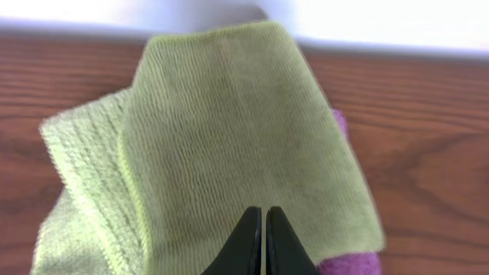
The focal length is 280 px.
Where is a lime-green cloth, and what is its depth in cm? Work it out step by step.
Position in the image: (215, 141)
Edge pixels: (55, 164), (344, 137)
Apparent size = √((344 - 55)² + (164 - 137)²) = 290 px
True size ≈ 14.9 cm
Depth = focal length × true size / apparent size = 280 × 14.9 / 290 = 14.4 cm
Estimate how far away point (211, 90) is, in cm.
15.7
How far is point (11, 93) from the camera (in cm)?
19.7
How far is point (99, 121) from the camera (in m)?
0.143
